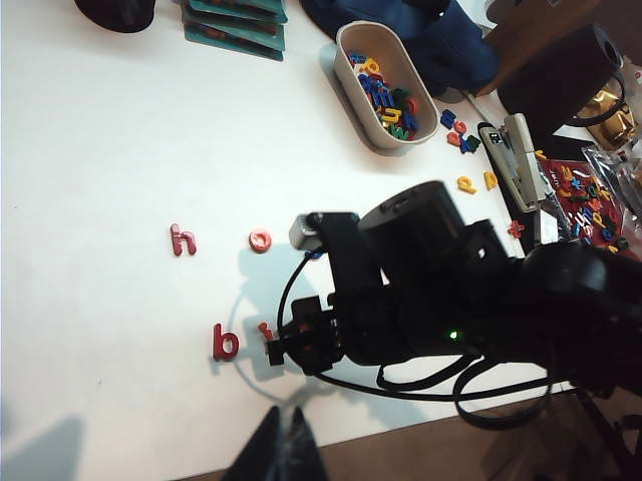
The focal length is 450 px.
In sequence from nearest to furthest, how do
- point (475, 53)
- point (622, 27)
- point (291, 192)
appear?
point (291, 192) < point (475, 53) < point (622, 27)

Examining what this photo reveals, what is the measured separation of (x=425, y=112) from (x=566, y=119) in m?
0.340

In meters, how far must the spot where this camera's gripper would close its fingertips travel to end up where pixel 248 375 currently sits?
0.354

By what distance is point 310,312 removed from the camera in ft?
1.173

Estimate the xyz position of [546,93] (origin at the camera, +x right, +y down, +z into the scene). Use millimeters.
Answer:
(380, -260, 803)

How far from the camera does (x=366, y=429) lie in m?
0.465

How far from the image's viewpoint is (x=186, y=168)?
48.7cm

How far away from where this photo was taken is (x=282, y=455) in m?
0.091

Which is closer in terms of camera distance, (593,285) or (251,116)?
(593,285)

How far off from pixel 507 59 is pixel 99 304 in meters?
0.699

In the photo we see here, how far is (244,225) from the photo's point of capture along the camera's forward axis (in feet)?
1.618

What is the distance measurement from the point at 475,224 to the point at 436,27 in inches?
18.92

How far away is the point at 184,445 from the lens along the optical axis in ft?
1.256

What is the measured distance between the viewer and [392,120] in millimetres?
645

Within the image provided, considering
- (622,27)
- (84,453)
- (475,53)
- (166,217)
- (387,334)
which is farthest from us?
(622,27)

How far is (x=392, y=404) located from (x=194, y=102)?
0.404m

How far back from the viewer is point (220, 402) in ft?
1.344

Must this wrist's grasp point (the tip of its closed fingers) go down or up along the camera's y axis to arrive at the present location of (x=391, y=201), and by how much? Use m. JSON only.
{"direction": "up", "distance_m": 0.064}

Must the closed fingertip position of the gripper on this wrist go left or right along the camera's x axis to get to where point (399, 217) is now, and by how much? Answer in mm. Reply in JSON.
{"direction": "right", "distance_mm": 49}

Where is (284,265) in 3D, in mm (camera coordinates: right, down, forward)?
(-50, 26, 498)

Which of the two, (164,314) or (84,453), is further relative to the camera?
(164,314)

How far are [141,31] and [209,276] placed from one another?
11.95 inches

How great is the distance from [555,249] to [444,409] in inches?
12.51

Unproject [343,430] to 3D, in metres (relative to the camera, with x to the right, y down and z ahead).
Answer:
(0.014, 0.187, 0.453)

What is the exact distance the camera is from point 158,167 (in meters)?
0.472

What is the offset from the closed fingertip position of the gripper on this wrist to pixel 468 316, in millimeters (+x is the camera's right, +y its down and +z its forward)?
(91, 6, 172)

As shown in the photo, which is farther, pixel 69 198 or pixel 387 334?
pixel 69 198
